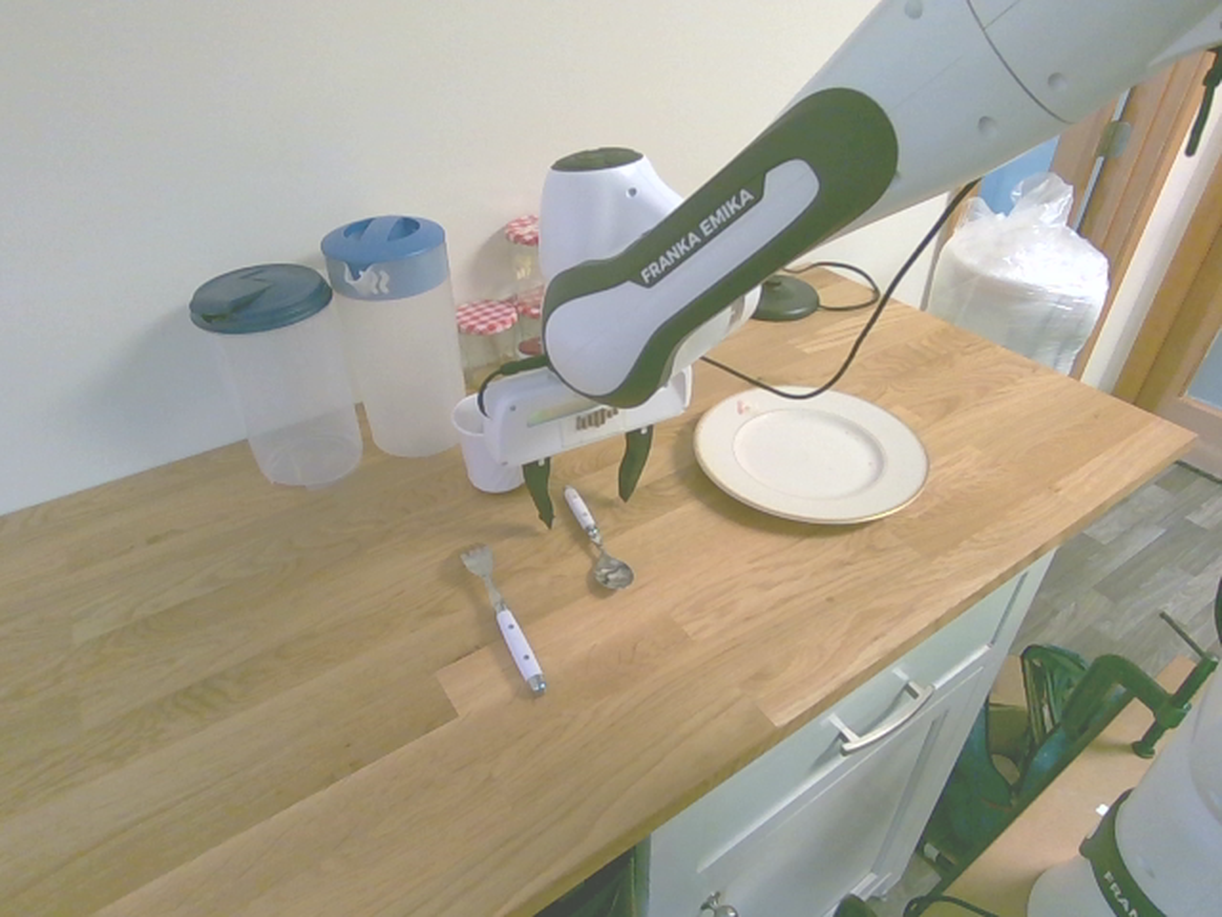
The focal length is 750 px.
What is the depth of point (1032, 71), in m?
0.338
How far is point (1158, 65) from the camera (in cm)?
32.3
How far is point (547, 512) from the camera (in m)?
0.724
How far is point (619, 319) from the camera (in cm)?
45.2
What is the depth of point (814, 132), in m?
0.357
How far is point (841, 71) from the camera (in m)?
0.360
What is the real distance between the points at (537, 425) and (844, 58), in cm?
37.2
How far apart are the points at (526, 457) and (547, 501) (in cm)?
7.0
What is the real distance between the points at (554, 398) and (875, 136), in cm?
35.0
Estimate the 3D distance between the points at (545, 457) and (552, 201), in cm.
23.0
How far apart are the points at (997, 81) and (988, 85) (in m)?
0.004
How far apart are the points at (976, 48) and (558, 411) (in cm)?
40.7
